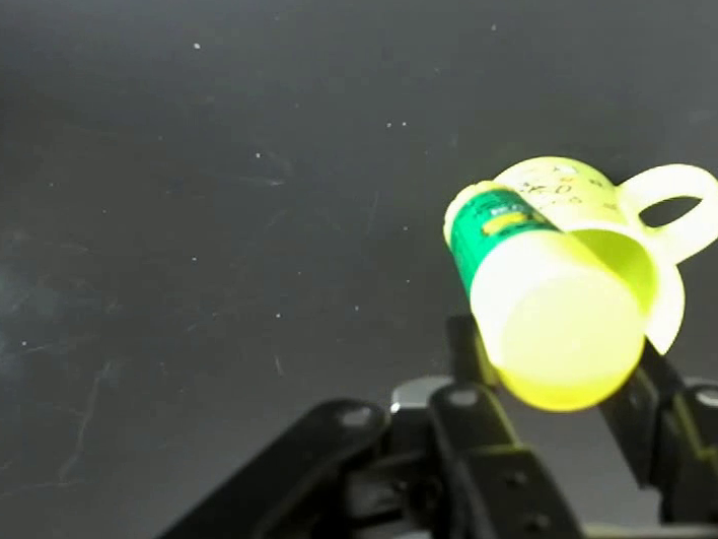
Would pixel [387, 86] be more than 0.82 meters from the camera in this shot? no
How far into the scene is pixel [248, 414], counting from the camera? Its depth is about 0.467 meters.
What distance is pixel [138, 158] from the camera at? It's roughly 0.402 meters from the lens.
